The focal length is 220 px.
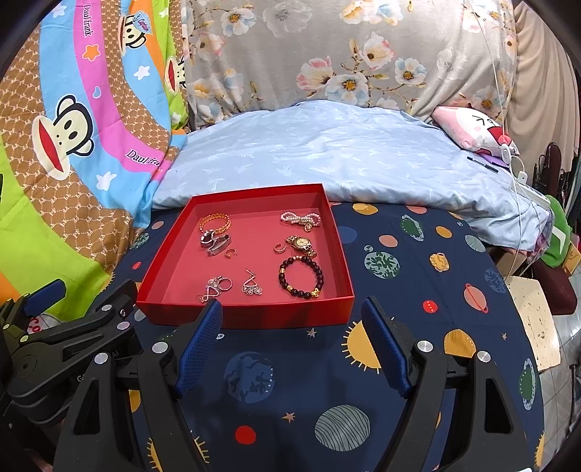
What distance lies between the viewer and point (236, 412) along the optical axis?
0.161 metres

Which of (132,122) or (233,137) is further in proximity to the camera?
(233,137)

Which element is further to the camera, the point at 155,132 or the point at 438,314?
the point at 155,132

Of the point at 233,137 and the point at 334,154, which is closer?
the point at 334,154

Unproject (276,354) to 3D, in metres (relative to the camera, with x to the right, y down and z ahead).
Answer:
(-0.016, 0.110, 0.207)

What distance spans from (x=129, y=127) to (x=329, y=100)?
89.5 centimetres

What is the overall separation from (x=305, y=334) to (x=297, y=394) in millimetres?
65

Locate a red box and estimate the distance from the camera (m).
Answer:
(250,311), 0.204 m

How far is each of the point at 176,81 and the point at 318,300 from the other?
1040mm

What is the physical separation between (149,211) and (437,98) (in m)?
1.256

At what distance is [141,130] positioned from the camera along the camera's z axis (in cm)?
50.2

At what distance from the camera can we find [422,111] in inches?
33.16

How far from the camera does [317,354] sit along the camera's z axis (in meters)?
0.204

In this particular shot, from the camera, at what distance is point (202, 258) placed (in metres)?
0.322

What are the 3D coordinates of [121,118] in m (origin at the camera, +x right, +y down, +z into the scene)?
(-0.507, -0.377, 0.445)

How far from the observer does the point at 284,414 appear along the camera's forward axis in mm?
160

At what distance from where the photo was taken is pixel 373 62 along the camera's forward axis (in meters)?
0.738

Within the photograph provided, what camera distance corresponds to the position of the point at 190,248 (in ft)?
1.117
